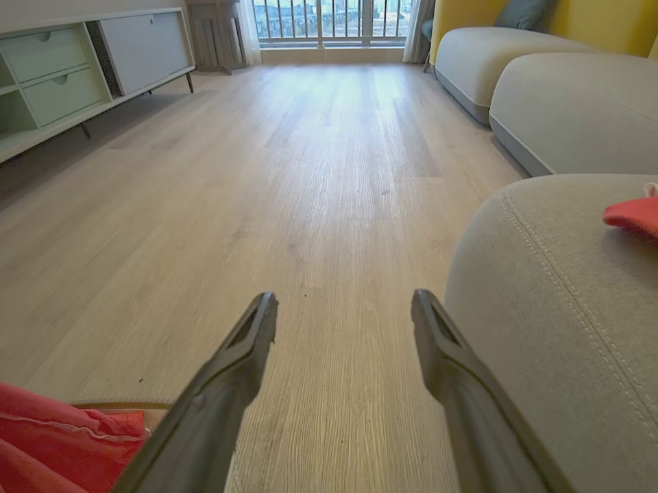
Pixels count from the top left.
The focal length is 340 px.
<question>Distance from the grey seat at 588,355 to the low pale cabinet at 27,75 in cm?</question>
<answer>Straight line: 171.6cm.</answer>
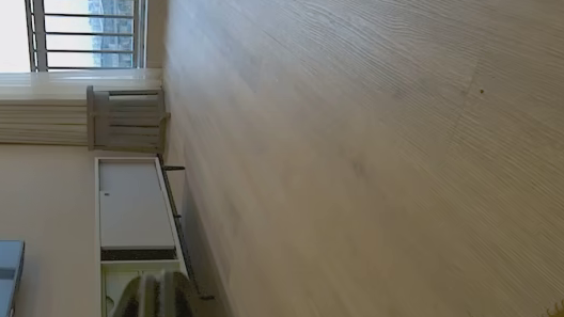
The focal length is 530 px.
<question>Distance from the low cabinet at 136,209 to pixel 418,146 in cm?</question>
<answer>Straight line: 171.1cm.</answer>
